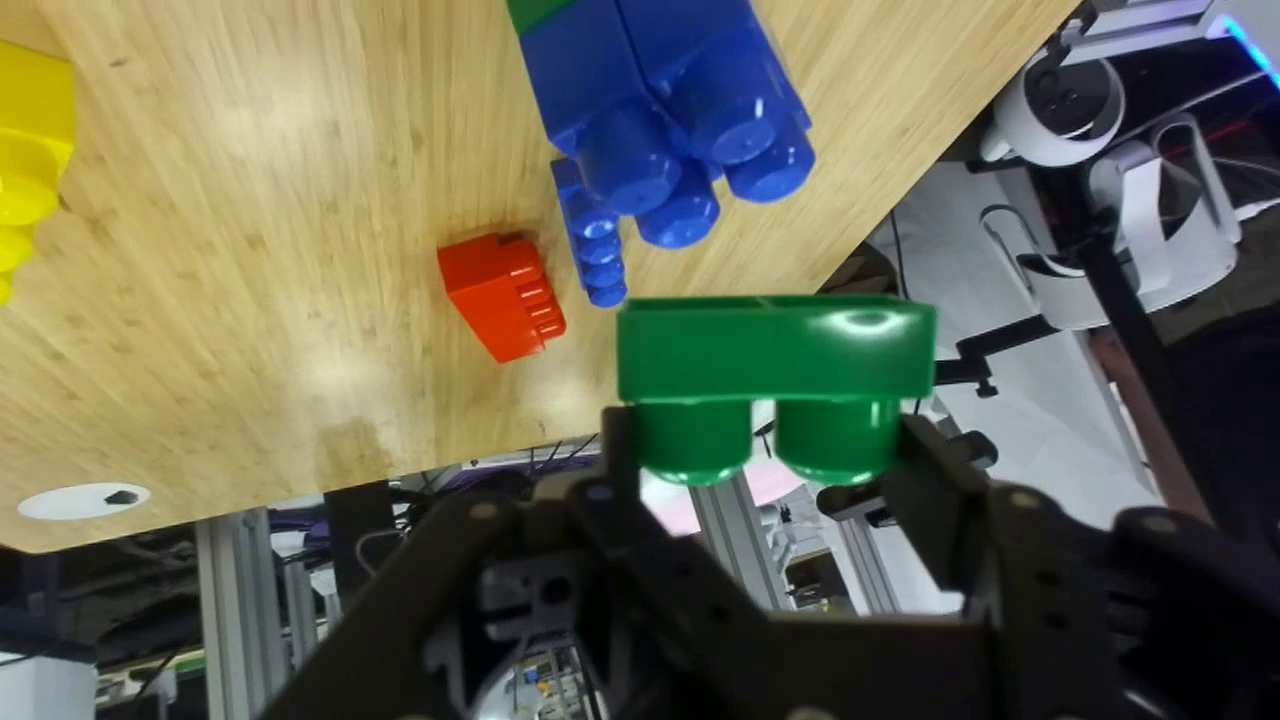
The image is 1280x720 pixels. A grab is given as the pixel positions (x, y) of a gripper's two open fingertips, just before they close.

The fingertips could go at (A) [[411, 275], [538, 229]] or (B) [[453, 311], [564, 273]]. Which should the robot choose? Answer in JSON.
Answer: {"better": "B", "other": "off_balance"}

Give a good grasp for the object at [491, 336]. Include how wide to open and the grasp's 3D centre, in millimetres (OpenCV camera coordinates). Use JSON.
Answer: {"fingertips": [[450, 308], [563, 265]], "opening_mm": 80, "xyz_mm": [-88, -50, 485]}

